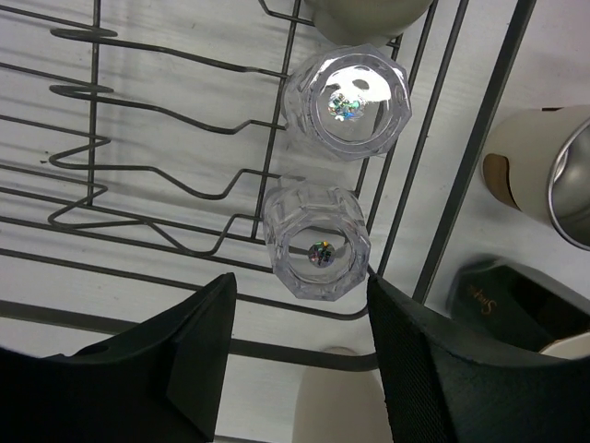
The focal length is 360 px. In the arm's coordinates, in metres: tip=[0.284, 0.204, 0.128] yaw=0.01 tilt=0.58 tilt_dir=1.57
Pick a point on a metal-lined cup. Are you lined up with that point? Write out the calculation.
Metal-lined cup: pixel (536, 157)
Where the gripper would land: (298, 253)
Gap right in the picture ≈ 0.123 m
Gap up in the picture ≈ 0.042 m
Picture right, in the arm's axes = (cos(yaw), sin(yaw)) = (cos(0.01), sin(0.01)) = (1.000, 0.010)
Picture up, in the arm's axes = (-sin(yaw), cos(yaw)) = (-0.010, 1.000)
Move = gap right · picture right + gap up · picture up = 0.123 · (1.000, 0.010) + 0.042 · (-0.010, 1.000) = (0.123, 0.043) m
Target = tip + move = (0.284, 0.204) + (0.123, 0.043) = (0.407, 0.247) m
Distance to move = √(0.123² + 0.043²) = 0.130 m
Lined up (within 0.02 m)? 0.130 ≥ 0.02, so no
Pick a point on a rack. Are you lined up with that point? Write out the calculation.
Rack: pixel (88, 91)
Where the gripper would land: (298, 253)
Gap right in the picture ≈ -0.134 m
Gap up in the picture ≈ 0.076 m
Picture right, in the arm's axes = (cos(yaw), sin(yaw)) = (cos(0.01), sin(0.01)) = (1.000, 0.010)
Picture up, in the arm's axes = (-sin(yaw), cos(yaw)) = (-0.010, 1.000)
Move = gap right · picture right + gap up · picture up = -0.134 · (1.000, 0.010) + 0.076 · (-0.010, 1.000) = (-0.135, 0.075) m
Target = tip + move = (0.284, 0.204) + (-0.135, 0.075) = (0.149, 0.279) m
Distance to move = √((-0.135)² + 0.075²) = 0.154 m
Lined up (within 0.02 m)? 0.154 ≥ 0.02, so no
